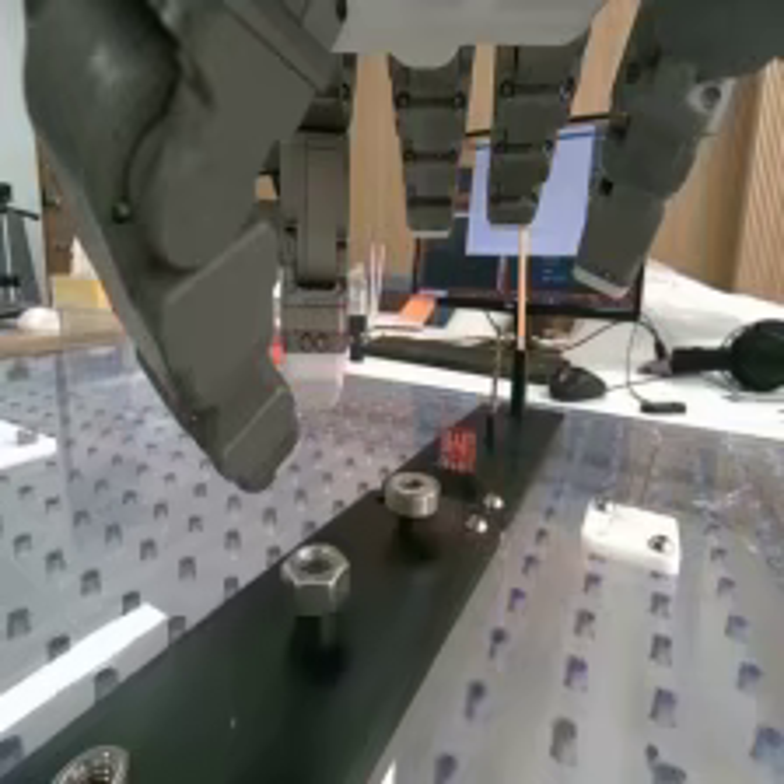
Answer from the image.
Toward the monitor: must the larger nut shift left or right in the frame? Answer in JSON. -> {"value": "right"}
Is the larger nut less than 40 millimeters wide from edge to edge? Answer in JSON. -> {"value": true}
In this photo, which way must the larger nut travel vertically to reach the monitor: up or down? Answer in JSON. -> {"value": "up"}
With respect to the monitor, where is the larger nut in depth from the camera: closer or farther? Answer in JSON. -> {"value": "closer"}
